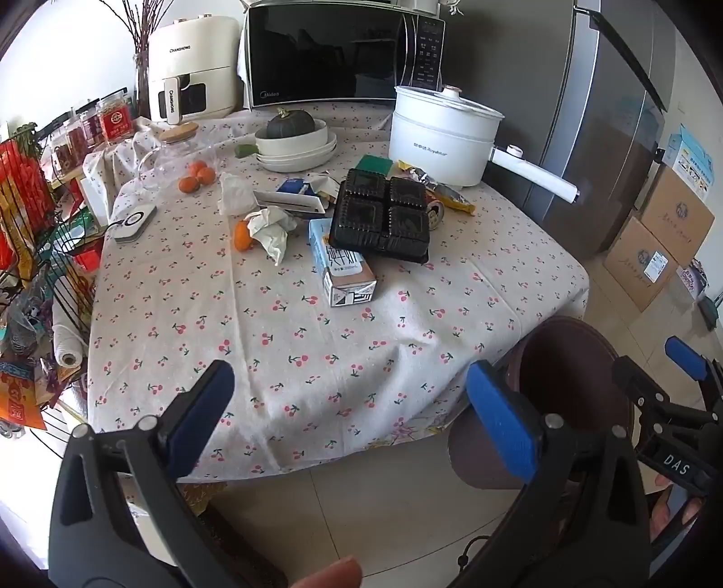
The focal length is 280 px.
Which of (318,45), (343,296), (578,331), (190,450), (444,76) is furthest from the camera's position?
(444,76)

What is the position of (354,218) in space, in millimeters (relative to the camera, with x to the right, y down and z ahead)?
(4, -69, 287)

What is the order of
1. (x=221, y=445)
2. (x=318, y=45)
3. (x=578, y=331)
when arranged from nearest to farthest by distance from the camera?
(x=221, y=445) < (x=578, y=331) < (x=318, y=45)

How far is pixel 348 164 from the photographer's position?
1.783 ft

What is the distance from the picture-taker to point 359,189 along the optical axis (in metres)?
0.309

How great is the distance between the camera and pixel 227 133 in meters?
0.530

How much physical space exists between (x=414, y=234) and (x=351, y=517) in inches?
19.04

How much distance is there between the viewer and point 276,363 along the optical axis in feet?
0.813

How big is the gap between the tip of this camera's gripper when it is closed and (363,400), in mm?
140

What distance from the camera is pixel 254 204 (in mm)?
406

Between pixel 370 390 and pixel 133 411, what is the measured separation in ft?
0.786

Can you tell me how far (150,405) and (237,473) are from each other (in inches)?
4.20

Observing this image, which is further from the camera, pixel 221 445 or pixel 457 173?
pixel 457 173

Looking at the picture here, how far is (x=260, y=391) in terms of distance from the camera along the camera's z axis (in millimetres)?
228

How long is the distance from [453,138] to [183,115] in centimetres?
60.2

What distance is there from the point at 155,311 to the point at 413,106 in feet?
1.713

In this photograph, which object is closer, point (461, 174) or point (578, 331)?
point (578, 331)

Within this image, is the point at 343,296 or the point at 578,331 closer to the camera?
the point at 343,296

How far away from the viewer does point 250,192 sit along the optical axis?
39.2 cm

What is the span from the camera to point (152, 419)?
63 millimetres

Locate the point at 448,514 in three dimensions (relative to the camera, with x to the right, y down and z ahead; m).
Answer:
(0.189, 0.436, 0.370)

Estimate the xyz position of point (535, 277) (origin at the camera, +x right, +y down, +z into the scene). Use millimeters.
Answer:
(269, -11, 338)

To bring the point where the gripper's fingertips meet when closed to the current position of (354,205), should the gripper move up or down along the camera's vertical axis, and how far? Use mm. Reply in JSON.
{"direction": "up", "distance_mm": 121}

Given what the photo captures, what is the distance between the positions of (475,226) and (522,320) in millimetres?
193

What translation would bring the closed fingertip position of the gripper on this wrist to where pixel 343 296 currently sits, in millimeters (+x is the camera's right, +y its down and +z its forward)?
(-6, -23, 156)

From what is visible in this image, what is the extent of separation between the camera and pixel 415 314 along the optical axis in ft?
0.907

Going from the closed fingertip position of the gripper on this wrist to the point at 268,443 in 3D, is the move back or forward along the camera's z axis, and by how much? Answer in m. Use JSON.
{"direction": "forward", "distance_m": 0.079}
